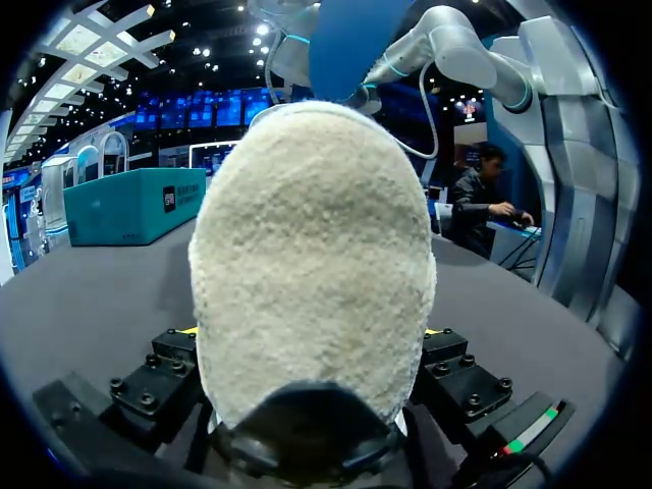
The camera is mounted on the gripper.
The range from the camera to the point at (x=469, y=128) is 104.5 inches.
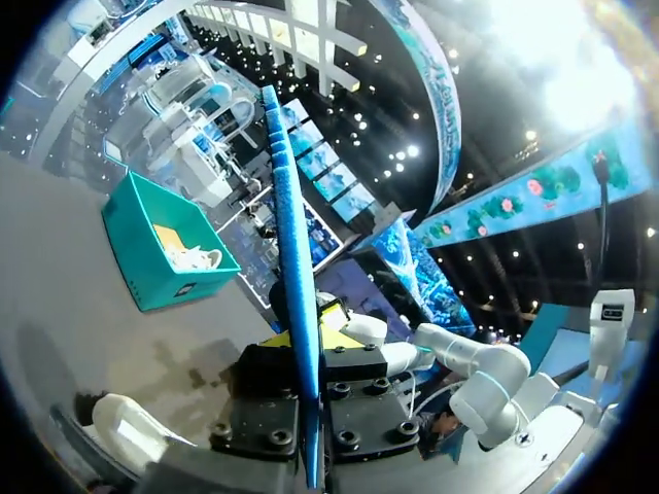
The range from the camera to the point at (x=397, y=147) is 192.0 inches.
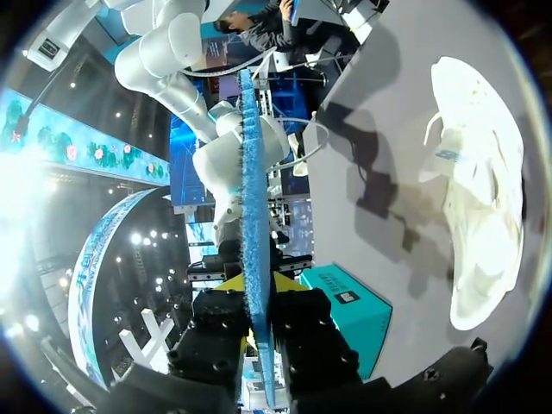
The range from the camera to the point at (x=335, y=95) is 18.7 inches.
